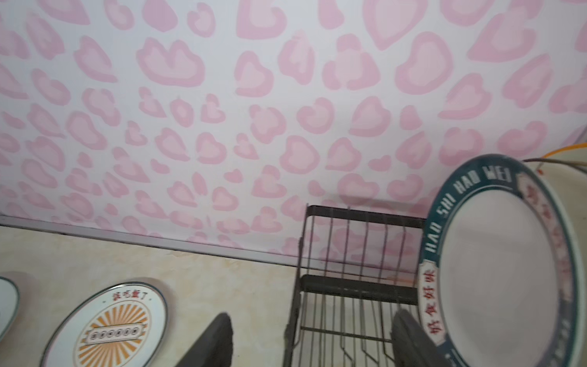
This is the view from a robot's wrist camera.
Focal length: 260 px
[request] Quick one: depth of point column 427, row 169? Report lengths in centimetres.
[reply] Approximately 41.4 centimetres
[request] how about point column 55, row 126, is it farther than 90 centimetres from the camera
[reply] No
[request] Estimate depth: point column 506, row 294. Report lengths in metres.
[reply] Approximately 0.201 metres
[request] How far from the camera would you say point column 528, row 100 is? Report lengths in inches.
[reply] Approximately 12.7 inches
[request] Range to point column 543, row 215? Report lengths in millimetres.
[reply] Approximately 166 millimetres
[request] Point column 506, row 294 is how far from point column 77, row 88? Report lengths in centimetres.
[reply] Approximately 61.9 centimetres
